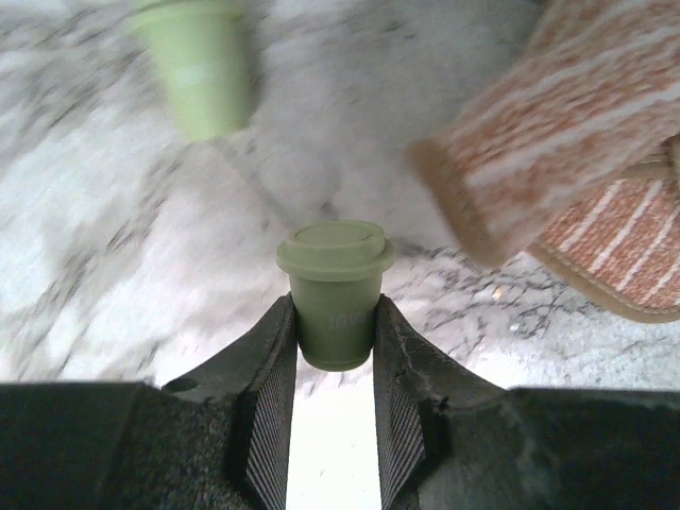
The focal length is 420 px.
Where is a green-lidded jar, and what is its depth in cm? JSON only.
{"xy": [336, 260], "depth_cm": 11.6}
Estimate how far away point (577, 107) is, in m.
0.10
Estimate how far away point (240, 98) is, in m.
0.14
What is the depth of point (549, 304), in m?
0.17
